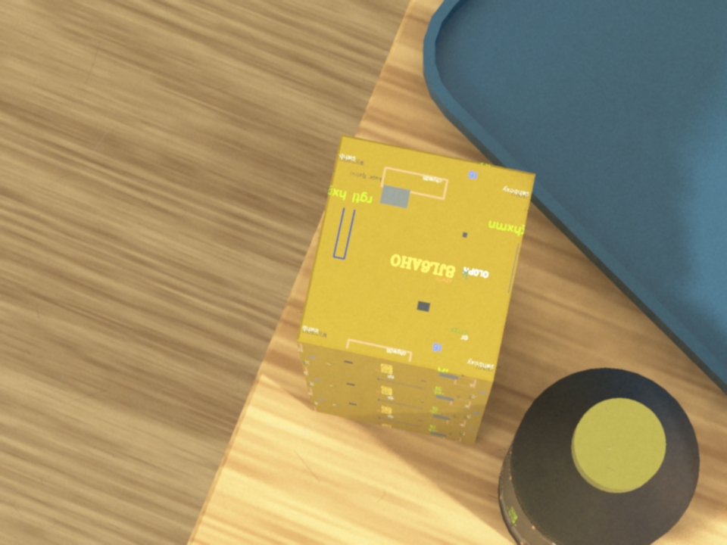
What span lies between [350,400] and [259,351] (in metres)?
0.81

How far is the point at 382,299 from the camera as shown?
33.81 inches

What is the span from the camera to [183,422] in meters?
1.78

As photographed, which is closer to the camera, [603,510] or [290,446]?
[603,510]

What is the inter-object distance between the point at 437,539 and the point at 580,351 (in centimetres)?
9.4

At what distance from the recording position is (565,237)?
1060 millimetres

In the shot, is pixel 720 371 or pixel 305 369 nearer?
pixel 305 369

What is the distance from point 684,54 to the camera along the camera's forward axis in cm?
107.0

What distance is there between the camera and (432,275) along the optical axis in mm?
860

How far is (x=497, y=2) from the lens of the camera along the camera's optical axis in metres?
1.07

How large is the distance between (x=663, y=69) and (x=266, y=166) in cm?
76.5

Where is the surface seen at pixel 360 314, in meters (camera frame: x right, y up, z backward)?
(-0.001, -0.014, -0.858)

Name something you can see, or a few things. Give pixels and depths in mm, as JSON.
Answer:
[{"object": "box", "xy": [411, 288], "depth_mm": 859}]

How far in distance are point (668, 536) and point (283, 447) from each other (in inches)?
6.12

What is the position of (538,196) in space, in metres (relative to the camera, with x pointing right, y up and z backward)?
(0.069, 0.030, -1.047)

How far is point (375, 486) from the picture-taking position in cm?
104.4

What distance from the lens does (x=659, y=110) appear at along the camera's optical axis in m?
1.07

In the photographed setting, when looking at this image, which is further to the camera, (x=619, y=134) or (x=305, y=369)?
(x=619, y=134)
